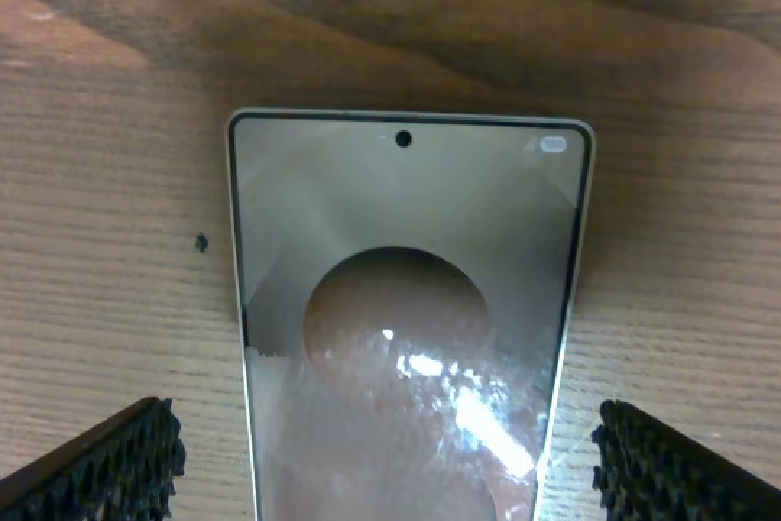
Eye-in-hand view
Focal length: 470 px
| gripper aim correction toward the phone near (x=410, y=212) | 3mm right, 36mm up |
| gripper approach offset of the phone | 27mm |
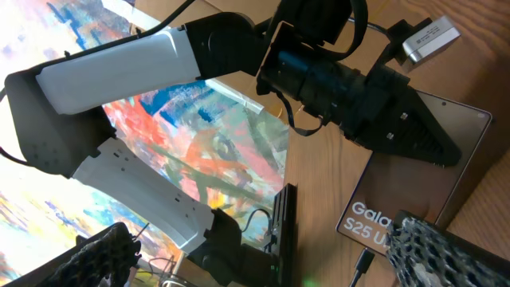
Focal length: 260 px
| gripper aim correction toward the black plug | 123mm right, 161mm down |
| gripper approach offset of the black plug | 132mm |
